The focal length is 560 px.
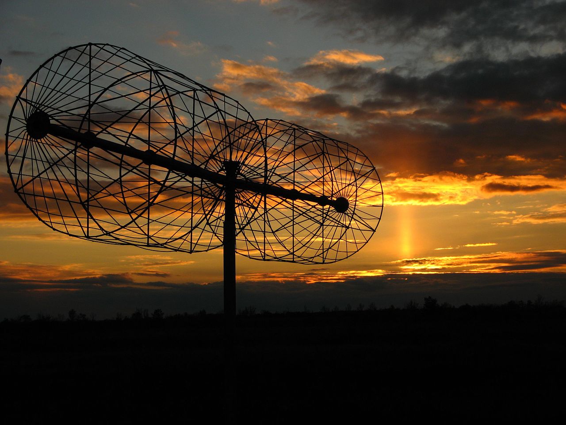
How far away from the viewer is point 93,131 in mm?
5219

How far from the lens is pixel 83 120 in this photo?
5039 mm

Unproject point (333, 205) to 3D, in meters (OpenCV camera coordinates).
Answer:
(0.75, -0.10, 8.30)

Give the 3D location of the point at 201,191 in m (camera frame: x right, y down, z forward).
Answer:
(-0.92, -0.24, 6.34)

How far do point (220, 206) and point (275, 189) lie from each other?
75 centimetres

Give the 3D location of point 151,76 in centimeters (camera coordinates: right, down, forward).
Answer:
(-133, -136, 561)

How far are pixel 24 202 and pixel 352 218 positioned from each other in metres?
4.79

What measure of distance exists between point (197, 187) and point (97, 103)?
152 cm

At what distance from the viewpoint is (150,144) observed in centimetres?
566

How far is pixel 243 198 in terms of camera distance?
7309 millimetres

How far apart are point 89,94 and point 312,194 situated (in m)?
3.63

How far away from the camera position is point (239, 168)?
23.0ft

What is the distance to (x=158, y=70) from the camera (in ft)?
18.7

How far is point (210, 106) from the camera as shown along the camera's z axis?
253 inches

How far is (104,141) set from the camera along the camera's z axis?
527 centimetres

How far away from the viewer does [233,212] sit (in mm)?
6879

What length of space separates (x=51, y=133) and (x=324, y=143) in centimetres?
436

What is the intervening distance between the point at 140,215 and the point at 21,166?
4.06 feet
